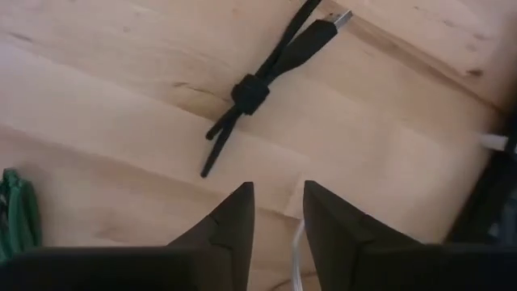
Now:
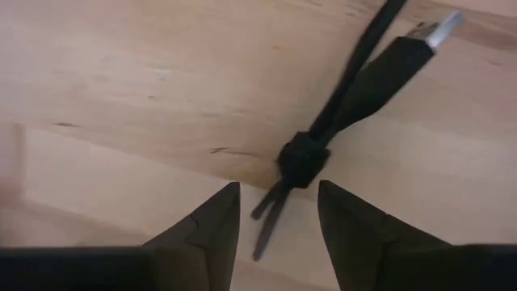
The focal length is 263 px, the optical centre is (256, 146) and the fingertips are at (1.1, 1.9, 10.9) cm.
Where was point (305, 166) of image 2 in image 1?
[251, 98]
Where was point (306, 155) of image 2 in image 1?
[254, 90]
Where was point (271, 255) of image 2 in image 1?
[216, 173]
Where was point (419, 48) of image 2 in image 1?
[330, 26]
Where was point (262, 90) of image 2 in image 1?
[221, 40]
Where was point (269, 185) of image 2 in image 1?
[217, 118]
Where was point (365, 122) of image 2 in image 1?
[290, 76]
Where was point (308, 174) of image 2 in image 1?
[254, 103]
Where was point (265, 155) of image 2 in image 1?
[217, 94]
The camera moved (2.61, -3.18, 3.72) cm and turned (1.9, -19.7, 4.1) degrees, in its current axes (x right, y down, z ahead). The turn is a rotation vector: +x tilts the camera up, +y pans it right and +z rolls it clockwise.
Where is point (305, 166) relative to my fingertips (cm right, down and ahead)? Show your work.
Match in image 1: (251, 98)
Lens distortion: small
Without the rotation = (251, 98) rotated by (-1.9, 19.7, -4.1) degrees = (341, 102)
Disparity in y = 102 − 166 = -64 px
Pixels from centre = 102 − 146 = -44 px
Depth = (focal length × move down − pixels from centre × move ahead) / disparity = (263 × (-3.18) − (-44) × 3.72) / (-64) = (-836.34 − (-163.68)) / (-64) = -672.66 / (-64) = 10.5 cm
Right of the camera = (x − centre x) × depth / focal length = (305 − 256) × 10.5 / 263 = 2.0 cm
Down from the camera = (y − centre y) × depth / focal length = (166 − 146) × 10.5 / 263 = 0.8 cm
Offset = (right, down, depth) − fingertips = (2.0, 0.8, 10.5) − (1.1, 1.9, 10.9) = (0.9, -1.1, -0.4) cm
If I closed now, would that point be between the fingertips? maybe
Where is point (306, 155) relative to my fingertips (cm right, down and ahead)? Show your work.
Match in image 1: (254, 90)
Lens distortion: small
Without the rotation = (254, 90) rotated by (-1.9, 19.7, -4.1) degrees = (343, 93)
Disparity in y = 93 − 155 = -62 px
Pixels from centre = 93 − 146 = -53 px
Depth = (focal length × move down − pixels from centre × move ahead) / disparity = (263 × (-3.18) − (-53) × 3.72) / (-62) = (-836.34 − (-197.16)) / (-62) = -639.18 / (-62) = 10.3 cm
Right of the camera = (x − centre x) × depth / focal length = (306 − 256) × 10.3 / 263 = 2.0 cm
Down from the camera = (y − centre y) × depth / focal length = (155 − 146) × 10.3 / 263 = 0.4 cm
Offset = (right, down, depth) − fingertips = (2.0, 0.4, 10.3) − (1.1, 1.9, 10.9) = (0.9, -1.5, -0.6) cm
If I closed now, would that point be between the fingertips? maybe
